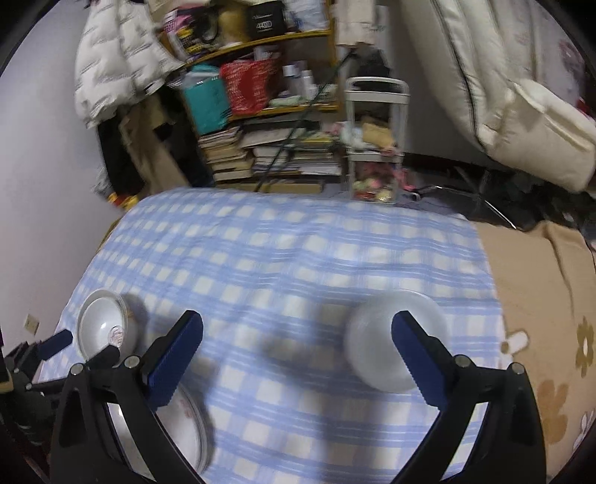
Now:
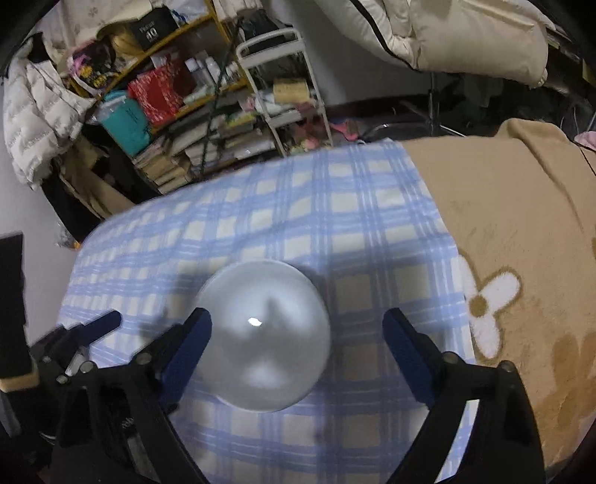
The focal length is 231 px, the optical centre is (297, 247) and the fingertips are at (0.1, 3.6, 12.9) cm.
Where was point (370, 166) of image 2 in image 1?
[456, 238]
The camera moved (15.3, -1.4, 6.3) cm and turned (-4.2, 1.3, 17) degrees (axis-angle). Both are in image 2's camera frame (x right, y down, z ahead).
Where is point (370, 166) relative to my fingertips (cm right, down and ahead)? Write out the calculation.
Same point in image 1: (456, 238)
Lens distortion: too large to triangulate
Estimated depth ≈ 26.3 cm
Right of the camera ≈ 9.1 cm
Down from the camera ≈ -10.0 cm
From the fingertips = (right, down, depth) − fingertips = (9.1, -10.0, 26.3) − (0.1, 3.6, 12.9) = (9.0, -13.6, 13.4) cm
Would closing now pinch that exact spot? no
